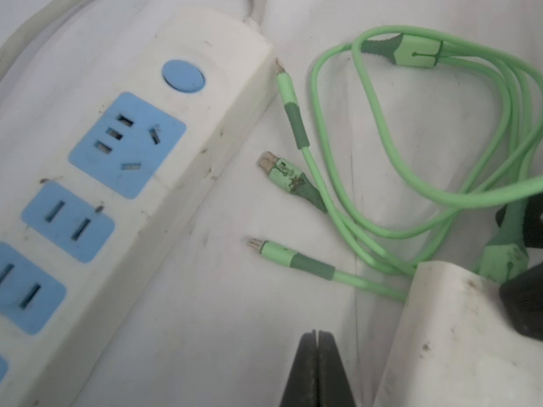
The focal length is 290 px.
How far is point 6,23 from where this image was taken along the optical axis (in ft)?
0.607

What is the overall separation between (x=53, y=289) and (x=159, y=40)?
10.0 centimetres

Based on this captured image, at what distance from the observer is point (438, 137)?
0.133m

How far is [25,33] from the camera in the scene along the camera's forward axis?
0.585ft

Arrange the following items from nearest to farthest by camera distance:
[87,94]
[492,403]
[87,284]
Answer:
[492,403], [87,284], [87,94]

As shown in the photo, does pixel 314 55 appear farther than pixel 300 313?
Yes

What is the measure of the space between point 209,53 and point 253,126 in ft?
0.114

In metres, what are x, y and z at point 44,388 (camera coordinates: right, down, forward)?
(-0.071, 0.056, 0.113)

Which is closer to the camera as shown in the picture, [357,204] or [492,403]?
[492,403]

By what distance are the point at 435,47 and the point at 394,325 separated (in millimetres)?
123

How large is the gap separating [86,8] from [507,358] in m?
0.249

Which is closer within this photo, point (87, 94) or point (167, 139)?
point (167, 139)

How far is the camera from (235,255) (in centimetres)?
13.3

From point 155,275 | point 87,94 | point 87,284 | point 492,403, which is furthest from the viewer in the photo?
point 87,94

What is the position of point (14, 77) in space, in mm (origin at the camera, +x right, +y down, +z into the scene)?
(-131, -62, 174)

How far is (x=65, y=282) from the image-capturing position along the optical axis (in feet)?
0.378

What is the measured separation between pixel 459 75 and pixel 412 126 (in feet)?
0.135

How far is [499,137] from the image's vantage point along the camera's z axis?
12.5cm

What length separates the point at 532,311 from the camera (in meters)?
0.074

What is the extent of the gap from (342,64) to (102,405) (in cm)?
17.4

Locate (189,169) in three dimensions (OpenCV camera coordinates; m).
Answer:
(-0.031, -0.013, 0.122)

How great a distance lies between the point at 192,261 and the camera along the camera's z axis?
0.446 feet

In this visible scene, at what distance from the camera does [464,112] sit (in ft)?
0.440
